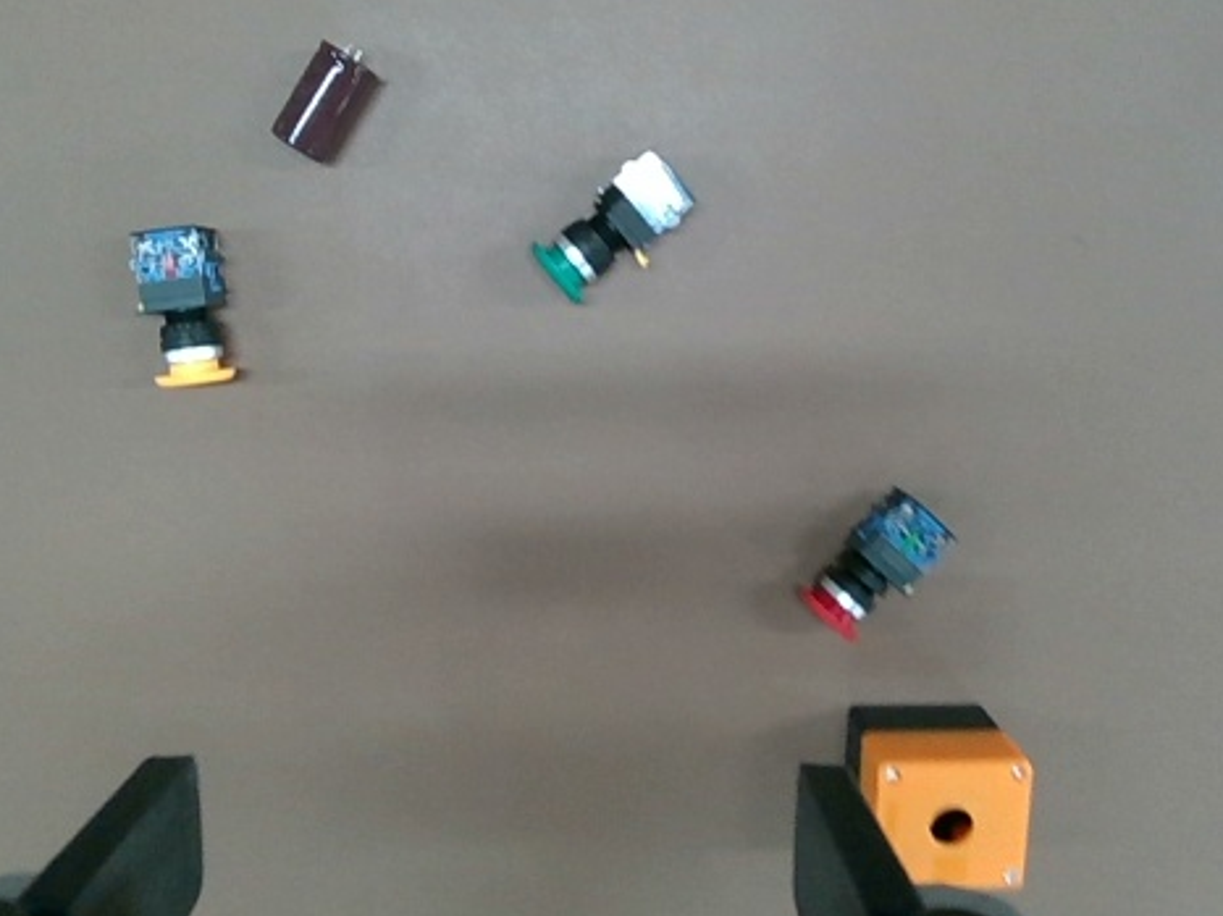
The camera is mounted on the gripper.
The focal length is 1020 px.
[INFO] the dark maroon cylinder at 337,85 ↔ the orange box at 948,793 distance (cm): 46.2
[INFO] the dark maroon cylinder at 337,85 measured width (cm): 3.1
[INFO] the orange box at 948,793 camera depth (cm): 51.0
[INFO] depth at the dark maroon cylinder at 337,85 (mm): 482
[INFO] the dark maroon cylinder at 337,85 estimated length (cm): 5.5
